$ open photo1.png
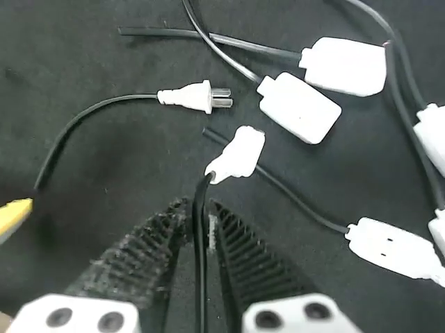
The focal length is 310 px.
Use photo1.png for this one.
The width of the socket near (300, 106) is 3.3 centimeters.
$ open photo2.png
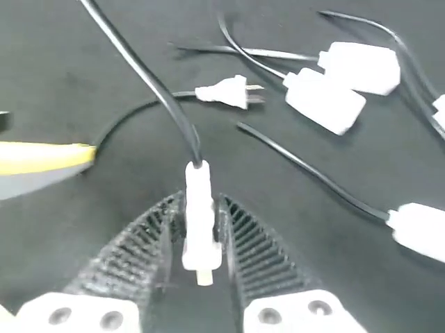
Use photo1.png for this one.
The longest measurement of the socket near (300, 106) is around 5.6 centimeters.
